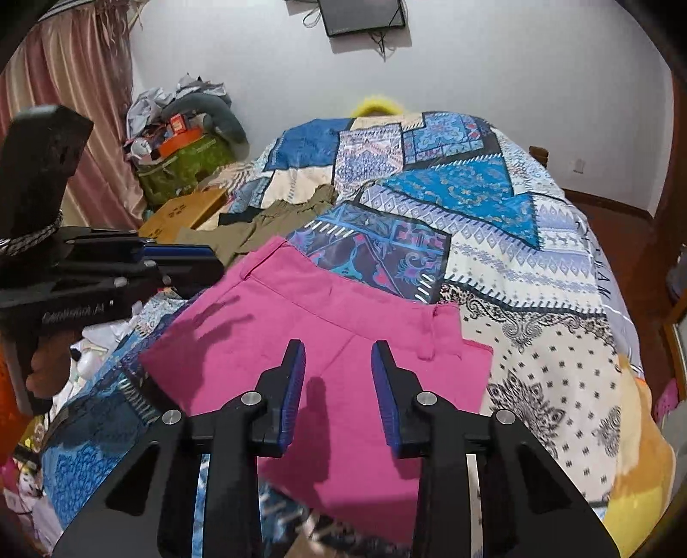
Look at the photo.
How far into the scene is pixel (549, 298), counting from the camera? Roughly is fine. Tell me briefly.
Depth: 235 mm.
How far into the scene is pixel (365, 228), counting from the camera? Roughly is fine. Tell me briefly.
Depth: 317 mm.
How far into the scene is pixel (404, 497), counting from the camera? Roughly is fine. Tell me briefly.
Depth: 102 mm.
